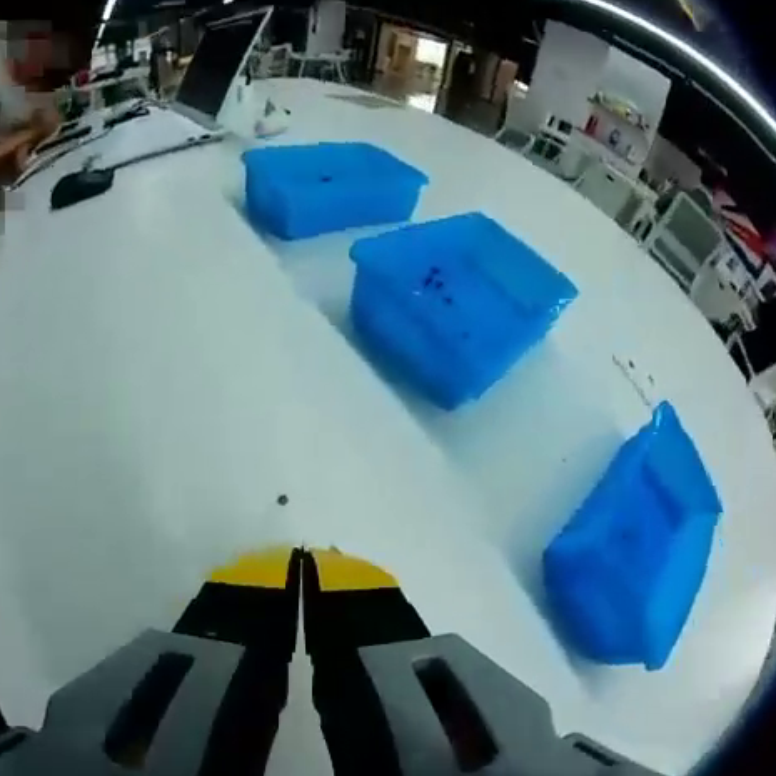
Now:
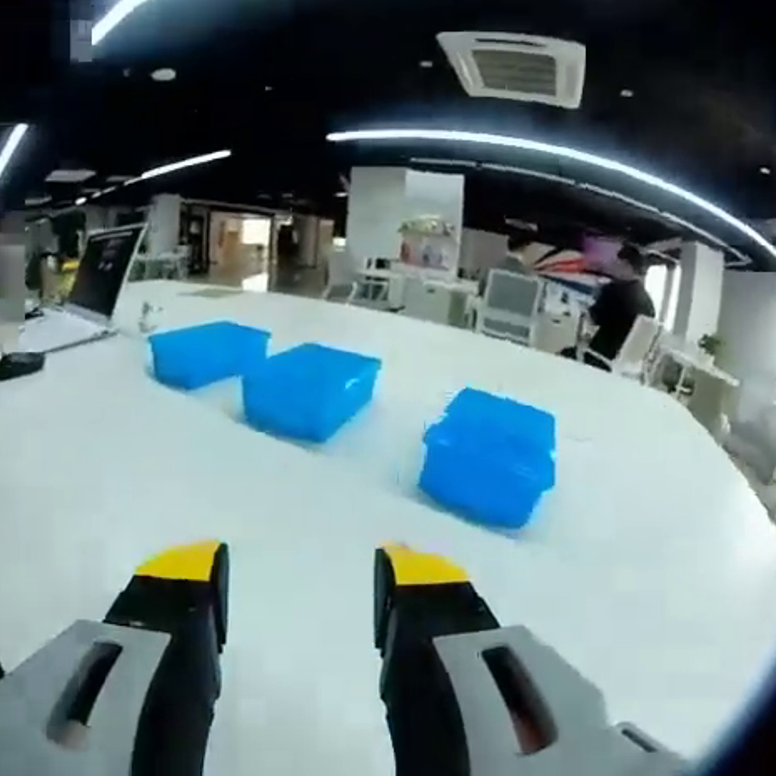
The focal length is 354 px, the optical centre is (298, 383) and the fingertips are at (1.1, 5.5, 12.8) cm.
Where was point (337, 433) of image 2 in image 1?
[479, 399]
